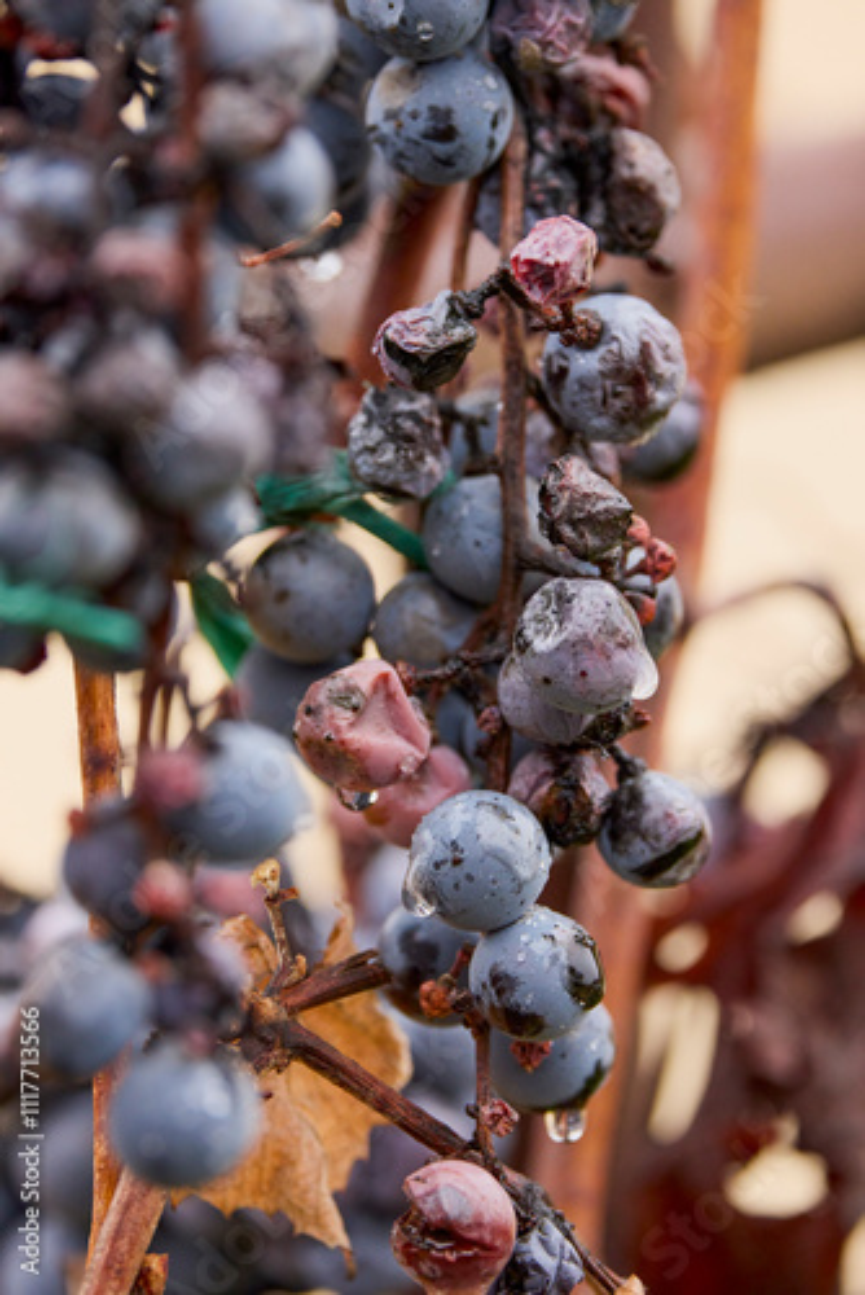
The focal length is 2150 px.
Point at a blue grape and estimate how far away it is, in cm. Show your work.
Location: (200, 441)
Edge pixels: (146, 495), (249, 394)
Size in pixels = √((249 - 146)² + (495 - 394)²) = 144 px
Real size ≈ 1.1 cm
Depth = focal length · real size / size in pixels = 2150 · 1.1 / 144 = 16.4 cm
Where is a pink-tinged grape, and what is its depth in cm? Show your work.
Location: (584, 648)
Edge pixels: (532, 596), (643, 698)
Size in pixels = √((643 - 532)² + (698 - 596)²) = 151 px
Real size ≈ 1.4 cm
Depth = focal length · real size / size in pixels = 2150 · 1.4 / 151 = 19.9 cm
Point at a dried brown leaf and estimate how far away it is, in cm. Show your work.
Location: (312, 1104)
Edge pixels: (296, 1228), (343, 912)
Size in pixels = √((343 - 296)² + (1228 - 912)²) = 319 px
Real size ≈ 3.3 cm
Depth = focal length · real size / size in pixels = 2150 · 3.3 / 319 = 22.2 cm
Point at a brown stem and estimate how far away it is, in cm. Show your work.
Location: (511, 436)
Edge pixels: (501, 788), (516, 120)
Size in pixels = √((516 - 501)² + (788 - 120)²) = 668 px
Real size ≈ 6.6 cm
Depth = focal length · real size / size in pixels = 2150 · 6.6 / 668 = 21.2 cm
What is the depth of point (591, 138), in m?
0.226
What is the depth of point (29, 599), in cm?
16.5
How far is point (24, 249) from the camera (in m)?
0.160
